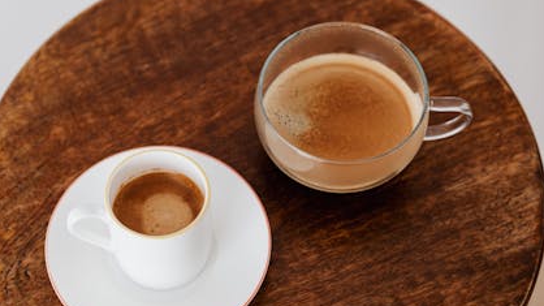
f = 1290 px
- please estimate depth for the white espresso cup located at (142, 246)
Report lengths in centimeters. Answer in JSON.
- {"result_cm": 66.5}
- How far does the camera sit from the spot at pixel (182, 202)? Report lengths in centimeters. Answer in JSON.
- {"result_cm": 68.9}
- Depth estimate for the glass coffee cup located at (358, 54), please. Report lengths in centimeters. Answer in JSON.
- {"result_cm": 75.3}
